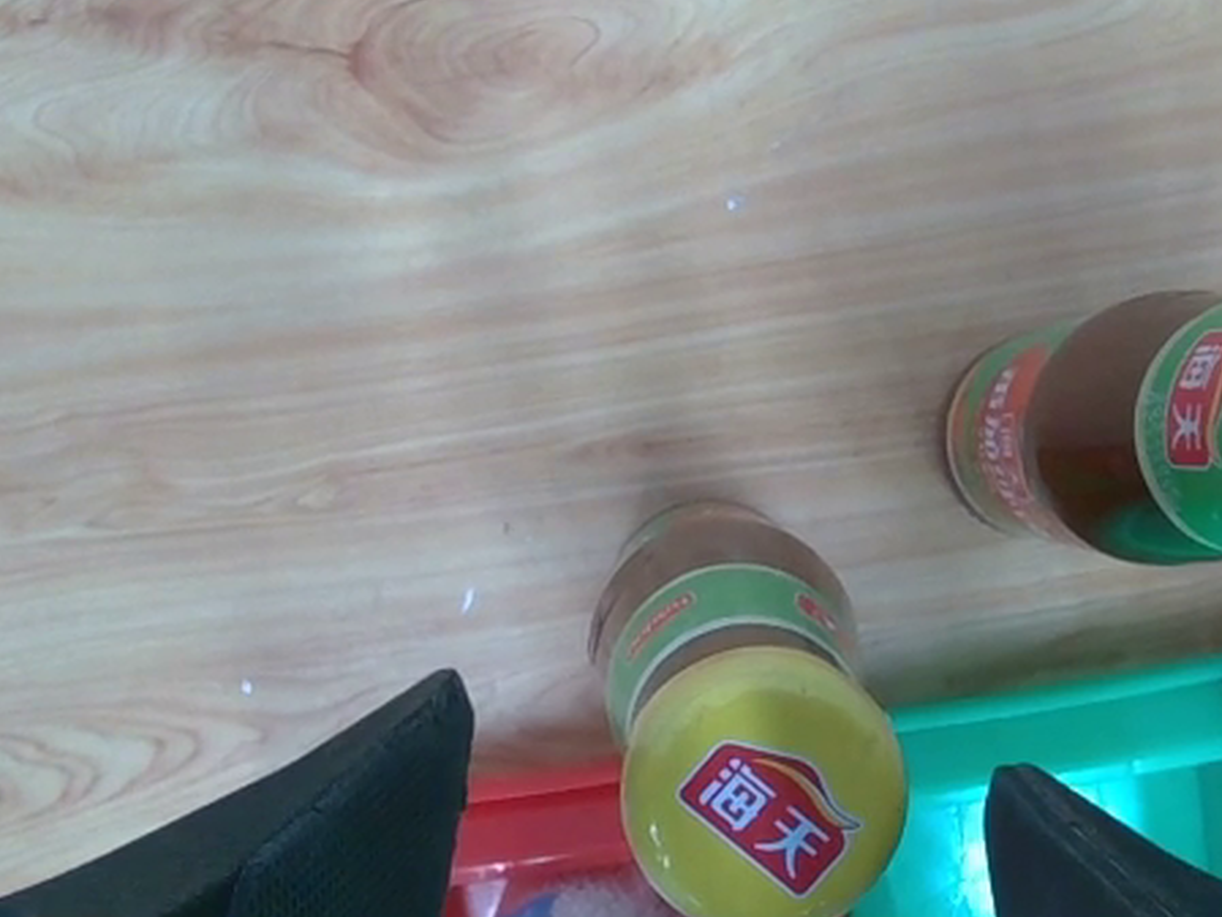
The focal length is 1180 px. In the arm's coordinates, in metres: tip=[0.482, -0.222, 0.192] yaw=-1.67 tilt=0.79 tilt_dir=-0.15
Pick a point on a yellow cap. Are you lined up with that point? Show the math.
Yellow cap: at (760, 779)
Where the gripper would land if lowered vertically: (722, 767)
Gap right in the picture: about 0.004 m
Gap up in the picture: about 0.002 m
Picture right, in the arm's axes = (cos(yaw), sin(yaw)) = (cos(-1.67), sin(-1.67)) = (-0.099, -0.995)
Picture up, in the arm's axes = (-sin(yaw), cos(yaw)) = (0.995, -0.099)
Move = gap right * picture right + gap up * picture up = 0.004 * (-0.099, -0.995) + 0.002 * (0.995, -0.099) = (0.002, -0.004) m
Goal = tip + move = (0.482, -0.222) + (0.002, -0.004) = (0.484, -0.226) m
Distance to move = sqrt(0.002^2 + (-0.004)^2) = 0.004 m
Lined up (within 0.02 m)? 0.004 < 0.02, so yes
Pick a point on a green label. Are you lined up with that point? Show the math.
Green label: at (1209, 466)
Where the gripper would land if lowered vertically: (722, 767)
Gap right in the picture: about 0.073 m
Gap up in the picture: about 0.040 m
Picture right, in the arm's axes = (cos(yaw), sin(yaw)) = (cos(-1.67), sin(-1.67)) = (-0.099, -0.995)
Picture up, in the arm's axes = (-sin(yaw), cos(yaw)) = (0.995, -0.099)
Move = gap right * picture right + gap up * picture up = 0.073 * (-0.099, -0.995) + 0.040 * (0.995, -0.099) = (0.033, -0.077) m
Goal = tip + move = (0.482, -0.222) + (0.033, -0.077) = (0.515, -0.299) m
Distance to move = sqrt(0.033^2 + (-0.077)^2) = 0.084 m
Lined up (within 0.02 m)? 0.084 >= 0.02, so no
